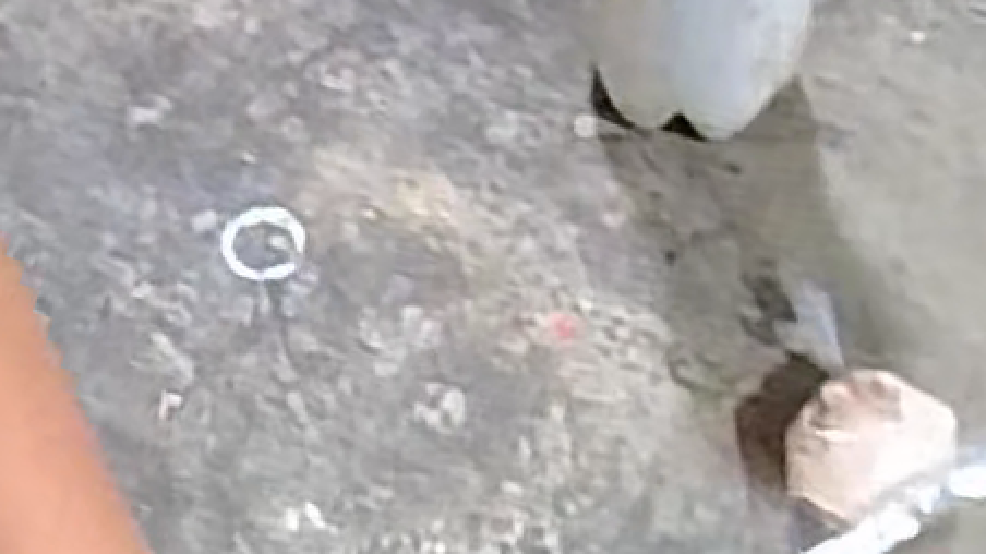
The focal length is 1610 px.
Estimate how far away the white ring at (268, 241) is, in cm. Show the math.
Edges: (217, 245), (307, 245)
True size: about 3.3 cm
Size in the image = 307 - 217 = 90 px
Depth = focal length * true size / size in the image = 1610 * 3.3 / 90 = 59.0 cm
